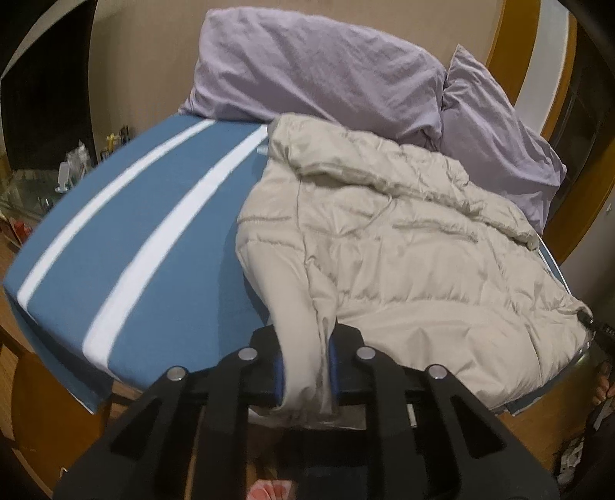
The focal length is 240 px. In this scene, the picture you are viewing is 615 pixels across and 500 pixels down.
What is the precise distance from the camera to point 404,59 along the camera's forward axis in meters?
0.383

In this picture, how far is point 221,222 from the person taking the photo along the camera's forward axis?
8.88 inches

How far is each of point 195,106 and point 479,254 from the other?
1.950ft

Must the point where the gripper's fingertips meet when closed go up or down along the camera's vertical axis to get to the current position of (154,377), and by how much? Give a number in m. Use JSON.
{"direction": "down", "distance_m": 0.050}

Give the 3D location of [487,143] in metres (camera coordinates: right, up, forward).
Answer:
(0.463, 0.276, 0.423)

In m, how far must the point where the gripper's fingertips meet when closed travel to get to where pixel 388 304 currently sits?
0.072

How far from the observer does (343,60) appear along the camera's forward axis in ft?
1.255

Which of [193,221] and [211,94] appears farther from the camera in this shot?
[211,94]

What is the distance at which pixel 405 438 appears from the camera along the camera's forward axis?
42 millimetres

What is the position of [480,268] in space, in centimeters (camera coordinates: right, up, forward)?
(18.5, -1.8, 20.1)

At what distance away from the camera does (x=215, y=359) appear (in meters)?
0.139

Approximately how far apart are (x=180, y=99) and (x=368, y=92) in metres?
0.582

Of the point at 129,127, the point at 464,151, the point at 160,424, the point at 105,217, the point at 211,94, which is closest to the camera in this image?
the point at 160,424

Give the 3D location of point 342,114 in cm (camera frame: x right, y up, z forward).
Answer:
(7.9, 29.7, 44.8)

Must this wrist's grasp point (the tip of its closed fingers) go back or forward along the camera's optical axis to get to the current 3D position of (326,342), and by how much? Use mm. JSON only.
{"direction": "back", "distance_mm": 31}

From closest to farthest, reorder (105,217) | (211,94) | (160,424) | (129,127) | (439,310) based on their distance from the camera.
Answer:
(160,424)
(439,310)
(105,217)
(211,94)
(129,127)

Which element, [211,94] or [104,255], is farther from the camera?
[211,94]

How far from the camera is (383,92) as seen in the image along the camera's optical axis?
421 millimetres

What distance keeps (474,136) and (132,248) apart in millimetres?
703

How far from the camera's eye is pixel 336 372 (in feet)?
0.246

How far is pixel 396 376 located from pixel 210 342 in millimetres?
128

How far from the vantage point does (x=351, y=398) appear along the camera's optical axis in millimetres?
67

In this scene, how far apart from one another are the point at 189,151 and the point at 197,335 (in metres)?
0.297

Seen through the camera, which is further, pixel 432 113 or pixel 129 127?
pixel 129 127

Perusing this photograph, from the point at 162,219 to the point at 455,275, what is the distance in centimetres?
29.8

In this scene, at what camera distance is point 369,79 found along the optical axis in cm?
40.5

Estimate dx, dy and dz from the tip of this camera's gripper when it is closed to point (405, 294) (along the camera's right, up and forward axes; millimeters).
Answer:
(77, 1, 39)
